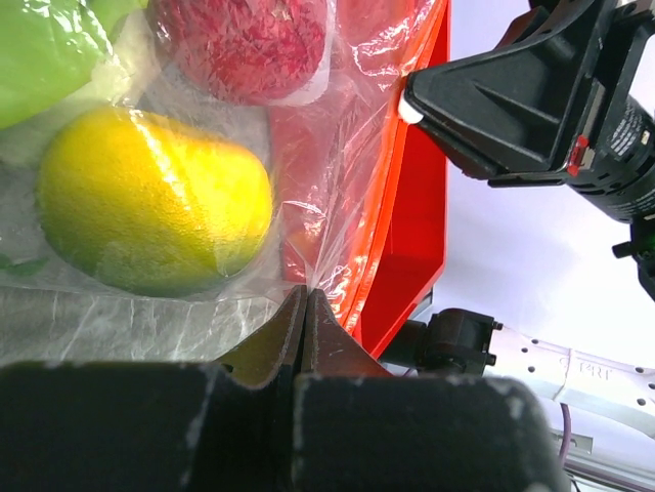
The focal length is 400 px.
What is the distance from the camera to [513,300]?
737mm

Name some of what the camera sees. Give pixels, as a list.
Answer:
- yellow fruit [154, 200]

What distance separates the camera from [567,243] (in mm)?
680

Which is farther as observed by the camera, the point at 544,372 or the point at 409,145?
the point at 409,145

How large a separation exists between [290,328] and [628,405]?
0.449m

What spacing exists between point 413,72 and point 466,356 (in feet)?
1.178

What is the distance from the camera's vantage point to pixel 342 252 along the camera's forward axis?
0.505ft

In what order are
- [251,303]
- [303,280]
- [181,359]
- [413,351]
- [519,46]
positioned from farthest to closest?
[413,351]
[251,303]
[181,359]
[519,46]
[303,280]

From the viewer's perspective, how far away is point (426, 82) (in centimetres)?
17.5

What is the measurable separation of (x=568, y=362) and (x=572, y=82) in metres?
0.340

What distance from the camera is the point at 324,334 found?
0.097 m

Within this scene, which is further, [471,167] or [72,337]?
[471,167]

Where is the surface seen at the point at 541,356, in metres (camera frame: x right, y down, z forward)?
(0.237, 0.118, 0.436)

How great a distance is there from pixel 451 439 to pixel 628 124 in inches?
9.88

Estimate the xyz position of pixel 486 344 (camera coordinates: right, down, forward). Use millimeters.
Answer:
(185, 111, 460)

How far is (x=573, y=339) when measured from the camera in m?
0.696

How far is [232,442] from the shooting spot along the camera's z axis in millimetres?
46

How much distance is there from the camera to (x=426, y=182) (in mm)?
527
